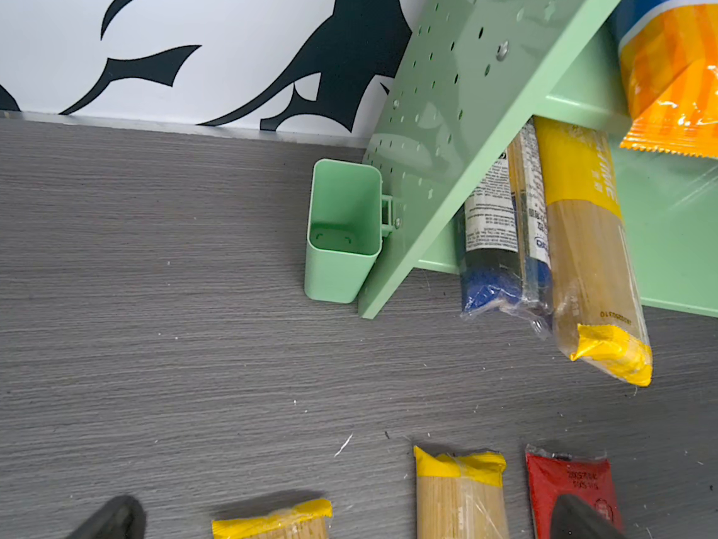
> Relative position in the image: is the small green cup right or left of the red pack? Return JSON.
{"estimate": "left"}
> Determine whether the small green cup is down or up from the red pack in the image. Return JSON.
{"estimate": "up"}
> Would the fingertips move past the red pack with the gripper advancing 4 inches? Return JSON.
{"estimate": false}
